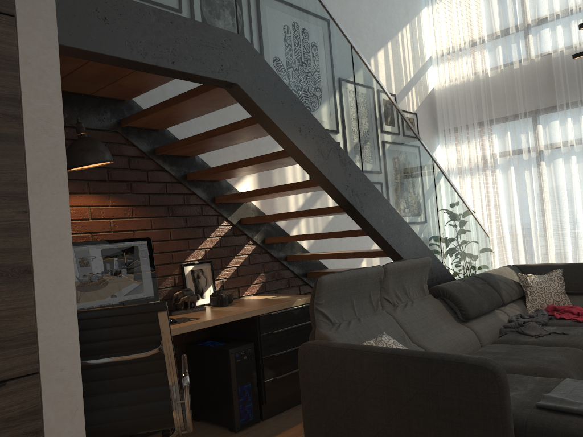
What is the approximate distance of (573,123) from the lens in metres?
5.69

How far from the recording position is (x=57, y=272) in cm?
167

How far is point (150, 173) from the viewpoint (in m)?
3.53

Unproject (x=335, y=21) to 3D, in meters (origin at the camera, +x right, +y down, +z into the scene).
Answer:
(0.29, -1.29, 3.32)

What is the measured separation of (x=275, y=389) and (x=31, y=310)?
2125mm

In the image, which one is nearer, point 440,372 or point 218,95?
point 440,372

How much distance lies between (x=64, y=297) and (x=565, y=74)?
239 inches

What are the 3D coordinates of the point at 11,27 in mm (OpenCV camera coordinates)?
(-903, -615, 1626)

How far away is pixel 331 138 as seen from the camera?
3111 millimetres

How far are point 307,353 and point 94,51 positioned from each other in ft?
5.63

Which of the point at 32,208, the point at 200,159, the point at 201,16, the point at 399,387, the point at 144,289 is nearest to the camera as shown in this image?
the point at 32,208

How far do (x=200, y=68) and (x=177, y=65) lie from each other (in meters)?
0.13

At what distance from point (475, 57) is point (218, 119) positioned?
4.09m

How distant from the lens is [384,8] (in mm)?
6142

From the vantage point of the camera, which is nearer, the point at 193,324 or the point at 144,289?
the point at 193,324

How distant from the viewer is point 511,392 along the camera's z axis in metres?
2.31

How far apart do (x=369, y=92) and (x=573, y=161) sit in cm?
355

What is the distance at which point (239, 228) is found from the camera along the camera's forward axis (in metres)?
4.08

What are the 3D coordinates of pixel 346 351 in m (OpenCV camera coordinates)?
(0.27, 0.65, 2.44)

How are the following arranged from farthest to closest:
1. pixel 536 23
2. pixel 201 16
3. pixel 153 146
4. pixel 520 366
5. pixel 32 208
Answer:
pixel 536 23
pixel 153 146
pixel 520 366
pixel 201 16
pixel 32 208

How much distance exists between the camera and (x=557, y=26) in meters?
5.91

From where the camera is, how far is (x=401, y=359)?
2232 millimetres
